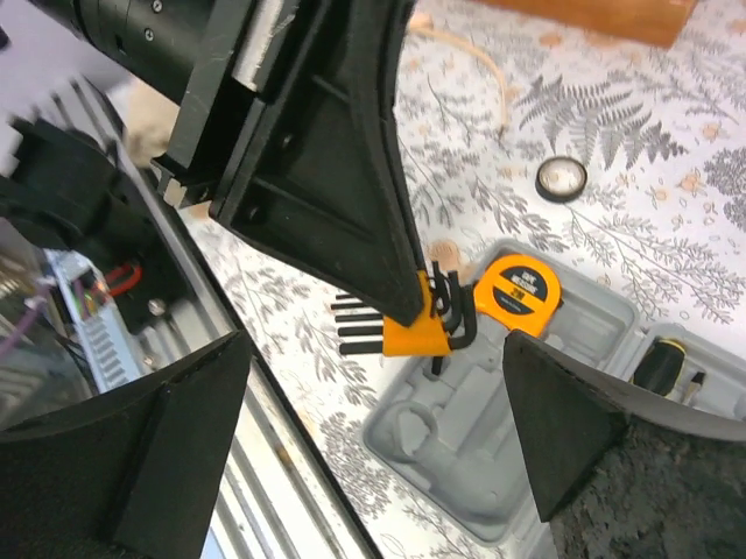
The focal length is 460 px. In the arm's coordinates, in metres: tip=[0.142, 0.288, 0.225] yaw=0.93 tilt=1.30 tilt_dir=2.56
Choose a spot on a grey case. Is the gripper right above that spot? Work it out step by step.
Grey case: at (444, 431)
Spot straight below the gripper: (434, 422)
Error right in the image ≈ 0.008 m
Error up in the image ≈ -0.007 m
Image right, in the arm's axes = (cos(yaw), sin(yaw)) = (cos(0.93), sin(0.93)) = (0.598, 0.802)
Image up, in the arm's axes = (-sin(yaw), cos(yaw)) = (-0.802, 0.598)
Move = error right * image right + error up * image up = 0.008 * (0.598, 0.802) + (-0.007) * (-0.802, 0.598) = (0.010, 0.002) m
New position = tip + move = (0.142, 0.288) + (0.010, 0.002) = (0.152, 0.290) m
Distance to move = sqrt(0.010^2 + 0.002^2) = 0.010 m
Lined up (within 0.02 m)? 0.010 < 0.02, so yes
